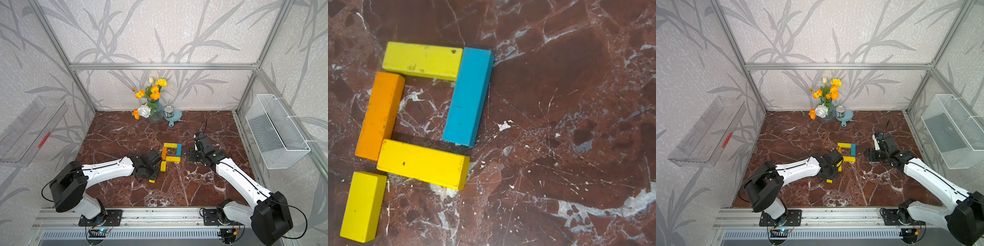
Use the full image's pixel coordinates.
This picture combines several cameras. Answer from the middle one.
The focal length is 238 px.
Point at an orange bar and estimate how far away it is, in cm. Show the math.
Pixel: (380, 117)
Edge pixels: (366, 112), (395, 120)
Size in pixels = √((395 − 366)² + (120 − 112)²) = 30 px
Physical size ≈ 3.2 cm
Depth = focal length × physical size / size in pixels = 238 × 3.2 / 30 = 25.4 cm
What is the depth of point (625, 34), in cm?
22.4
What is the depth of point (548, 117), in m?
0.227
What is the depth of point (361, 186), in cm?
24.1
